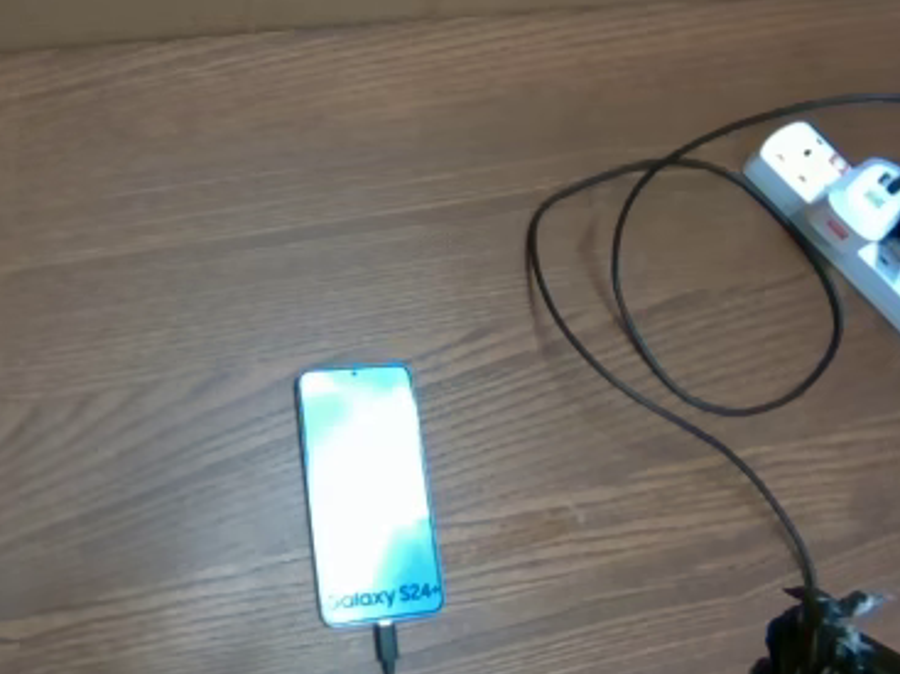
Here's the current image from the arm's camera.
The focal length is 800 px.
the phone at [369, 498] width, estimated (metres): 0.076
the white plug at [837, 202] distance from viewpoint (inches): 22.3
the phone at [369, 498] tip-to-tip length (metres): 0.158
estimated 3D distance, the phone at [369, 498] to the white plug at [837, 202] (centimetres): 40.1
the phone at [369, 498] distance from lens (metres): 0.493
